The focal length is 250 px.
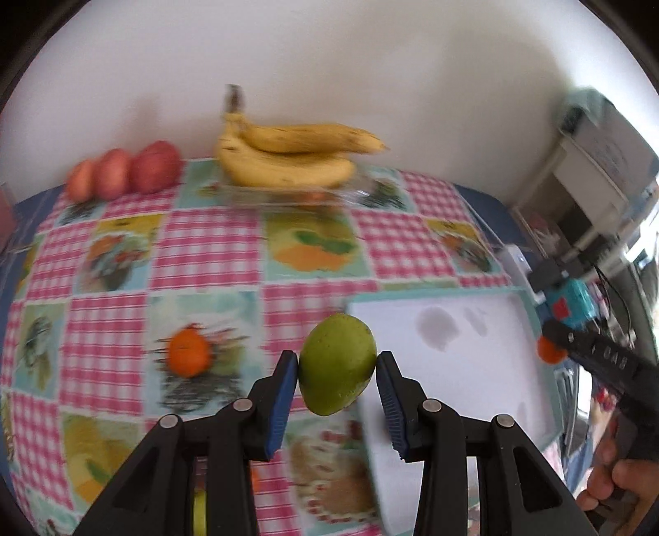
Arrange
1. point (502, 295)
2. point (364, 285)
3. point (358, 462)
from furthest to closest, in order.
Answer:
1. point (502, 295)
2. point (364, 285)
3. point (358, 462)

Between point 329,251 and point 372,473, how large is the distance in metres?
0.23

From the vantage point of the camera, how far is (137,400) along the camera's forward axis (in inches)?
6.25

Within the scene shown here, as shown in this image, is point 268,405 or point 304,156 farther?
point 304,156

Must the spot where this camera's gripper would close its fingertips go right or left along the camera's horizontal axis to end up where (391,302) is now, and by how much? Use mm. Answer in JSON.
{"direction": "right", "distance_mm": 58}

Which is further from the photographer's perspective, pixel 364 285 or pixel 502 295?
pixel 502 295

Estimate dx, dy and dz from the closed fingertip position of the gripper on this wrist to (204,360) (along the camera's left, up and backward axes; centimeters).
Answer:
(10.4, -2.2, -5.0)

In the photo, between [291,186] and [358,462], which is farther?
[291,186]

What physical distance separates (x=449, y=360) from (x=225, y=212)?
0.32 metres

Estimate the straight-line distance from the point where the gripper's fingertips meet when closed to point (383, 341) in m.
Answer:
0.12

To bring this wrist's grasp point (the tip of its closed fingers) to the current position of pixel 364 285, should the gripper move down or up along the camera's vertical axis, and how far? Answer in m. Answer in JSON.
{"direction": "up", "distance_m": 0.039}

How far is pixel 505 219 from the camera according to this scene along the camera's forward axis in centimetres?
47.4

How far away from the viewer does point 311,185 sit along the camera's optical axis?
26.2cm

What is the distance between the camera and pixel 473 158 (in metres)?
0.42

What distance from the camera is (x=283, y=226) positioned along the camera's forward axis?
289 mm

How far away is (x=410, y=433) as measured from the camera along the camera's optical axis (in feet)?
0.21

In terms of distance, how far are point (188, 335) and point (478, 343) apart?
1.014ft

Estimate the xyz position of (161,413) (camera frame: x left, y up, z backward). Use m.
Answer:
(0.148, -0.106, -0.161)

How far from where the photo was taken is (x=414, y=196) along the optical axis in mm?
397

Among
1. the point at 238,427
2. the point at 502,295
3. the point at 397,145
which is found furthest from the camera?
the point at 397,145

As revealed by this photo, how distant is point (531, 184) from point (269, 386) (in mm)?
716

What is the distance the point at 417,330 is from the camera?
25.6 centimetres

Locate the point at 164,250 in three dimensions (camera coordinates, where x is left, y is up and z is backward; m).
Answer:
(0.187, 0.044, -0.233)

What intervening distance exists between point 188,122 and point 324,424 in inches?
17.21

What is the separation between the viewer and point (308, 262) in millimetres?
267

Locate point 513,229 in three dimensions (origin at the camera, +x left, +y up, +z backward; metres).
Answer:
(-0.413, 0.138, -0.462)

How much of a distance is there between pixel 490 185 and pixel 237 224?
566 mm
